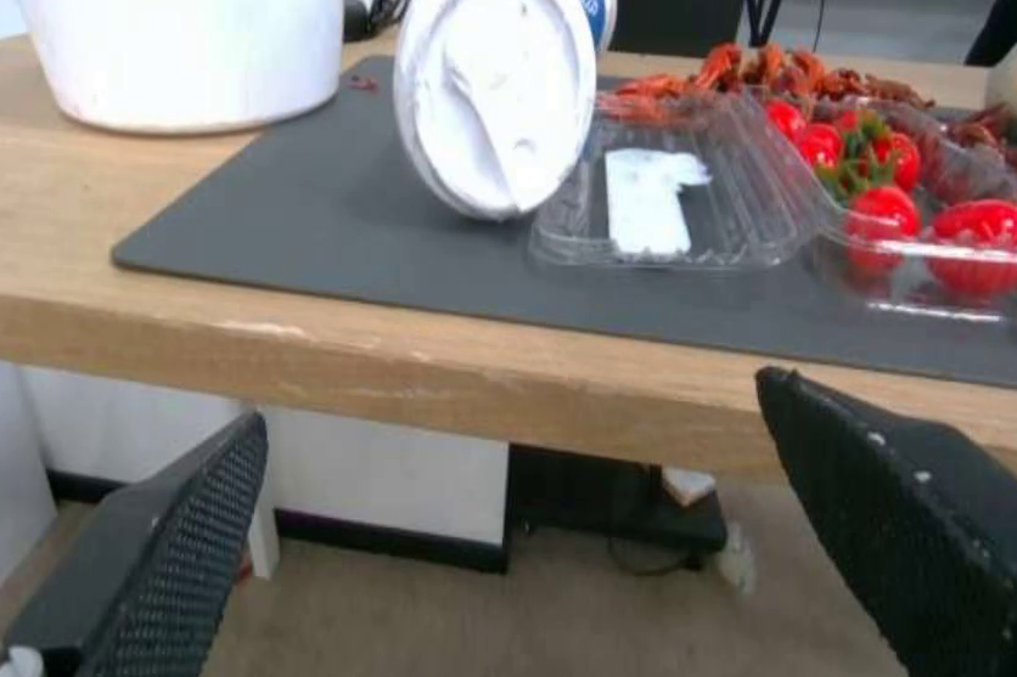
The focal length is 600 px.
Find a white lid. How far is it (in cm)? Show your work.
Location: (496, 56)
Edges: (395, 67), (595, 87)
Apparent span = sqrt((595 - 395)^2 + (87 - 67)^2) = 201 px
Physical span: about 8.4 cm
Depth = focal length * physical span / apparent span = 600 * 8.4 / 201 = 25.1 cm
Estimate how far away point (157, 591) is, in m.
0.081
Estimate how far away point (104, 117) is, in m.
0.356
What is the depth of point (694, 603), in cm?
108.0
